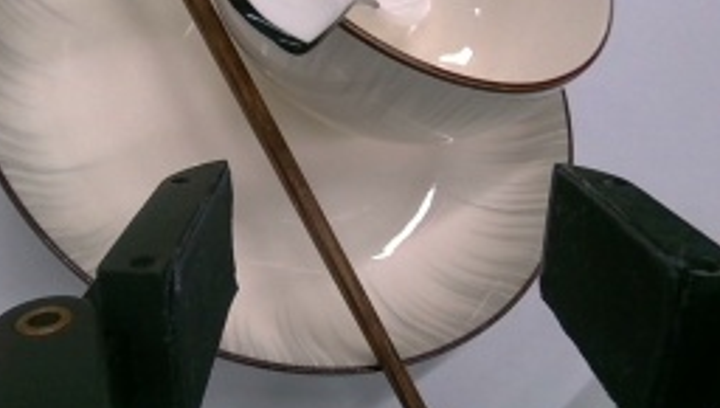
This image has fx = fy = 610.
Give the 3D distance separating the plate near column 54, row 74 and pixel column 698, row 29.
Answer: 31cm
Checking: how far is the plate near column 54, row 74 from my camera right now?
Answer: 17cm
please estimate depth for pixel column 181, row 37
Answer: 19cm
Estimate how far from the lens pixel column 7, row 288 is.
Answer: 15cm
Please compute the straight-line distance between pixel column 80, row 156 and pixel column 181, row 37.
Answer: 5cm
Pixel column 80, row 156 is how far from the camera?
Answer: 16cm
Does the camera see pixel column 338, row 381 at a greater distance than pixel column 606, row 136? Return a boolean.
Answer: false
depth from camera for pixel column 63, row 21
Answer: 17cm
